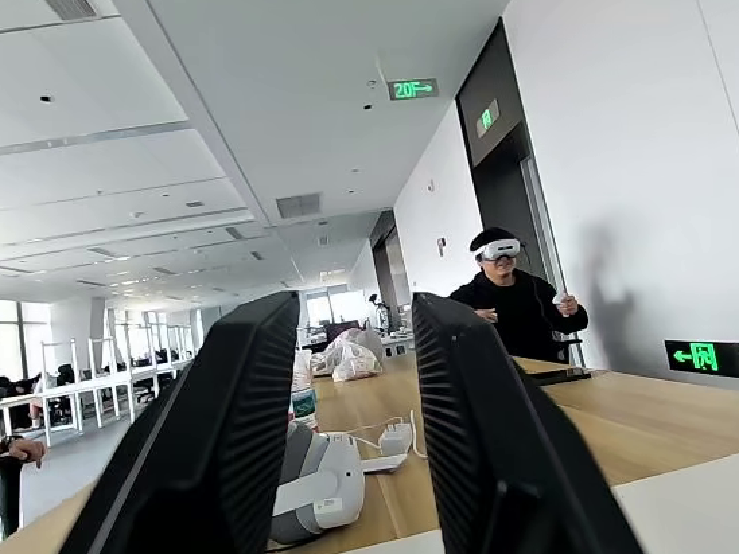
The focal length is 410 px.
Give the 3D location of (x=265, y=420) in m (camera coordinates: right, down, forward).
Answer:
(-0.018, 0.025, 0.070)

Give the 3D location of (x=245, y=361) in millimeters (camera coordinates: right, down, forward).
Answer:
(-20, 14, 65)

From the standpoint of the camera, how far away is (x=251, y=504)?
64mm

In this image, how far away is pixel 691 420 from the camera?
599 millimetres

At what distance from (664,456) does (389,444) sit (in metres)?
0.379

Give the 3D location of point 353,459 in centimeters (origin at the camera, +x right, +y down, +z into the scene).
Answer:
(-1.9, 21.8, 48.4)

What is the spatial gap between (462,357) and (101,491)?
0.053 meters

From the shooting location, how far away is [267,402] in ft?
0.233

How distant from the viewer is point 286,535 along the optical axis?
0.423 meters

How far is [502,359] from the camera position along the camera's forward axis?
0.065m

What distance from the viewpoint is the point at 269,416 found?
0.072 metres

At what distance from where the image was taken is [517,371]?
0.064 meters

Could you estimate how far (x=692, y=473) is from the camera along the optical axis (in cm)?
44.0

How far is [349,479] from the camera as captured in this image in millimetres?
456
